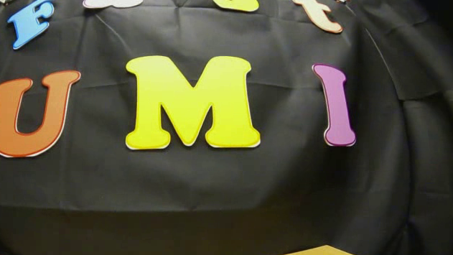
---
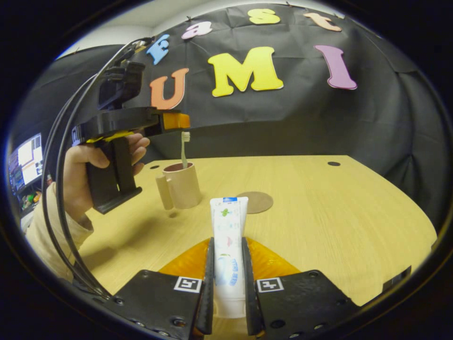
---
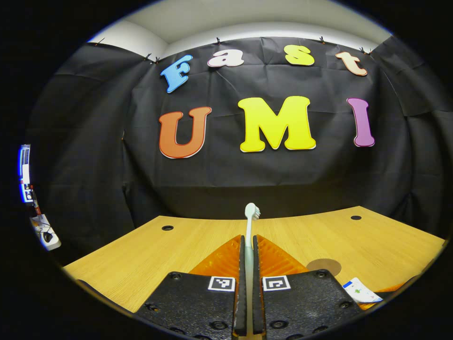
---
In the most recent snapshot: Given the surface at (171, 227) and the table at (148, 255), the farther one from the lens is the surface at (171, 227).
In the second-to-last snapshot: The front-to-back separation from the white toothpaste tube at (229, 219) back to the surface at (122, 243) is 8.6 centimetres.
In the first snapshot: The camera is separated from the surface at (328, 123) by 67.4 centimetres.
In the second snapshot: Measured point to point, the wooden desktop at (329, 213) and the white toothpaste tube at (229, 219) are 23.9 centimetres apart.
